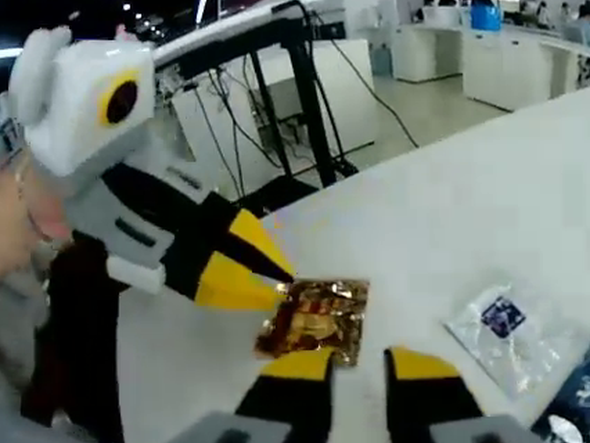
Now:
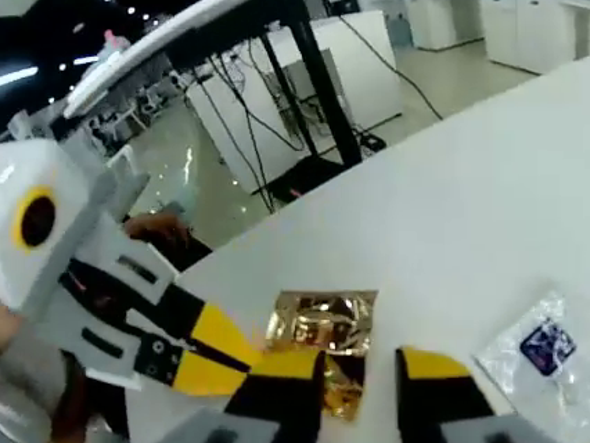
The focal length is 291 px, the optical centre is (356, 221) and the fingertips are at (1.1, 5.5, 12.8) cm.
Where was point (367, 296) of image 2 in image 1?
[360, 280]
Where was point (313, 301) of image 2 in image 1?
[310, 285]
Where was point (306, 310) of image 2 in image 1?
[309, 290]
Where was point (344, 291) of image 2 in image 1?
[341, 275]
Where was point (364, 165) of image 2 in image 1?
[355, 179]
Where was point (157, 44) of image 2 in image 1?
[185, 49]
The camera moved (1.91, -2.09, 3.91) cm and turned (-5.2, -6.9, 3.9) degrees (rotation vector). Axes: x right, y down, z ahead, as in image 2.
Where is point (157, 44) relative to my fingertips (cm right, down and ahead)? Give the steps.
In image 1: (185, 49)
Lens distortion: too large to triangulate
Depth by eye ≈ 16.3 cm
Right of the camera ≈ -16.4 cm
Down from the camera ≈ -14.5 cm
From the fingertips = (right, down, depth) - fingertips = (-16.4, -14.5, 16.3) - (1.1, 5.5, 12.8) = (-17.5, -20.0, 3.5) cm
Would closing now pinch that exact spot? no
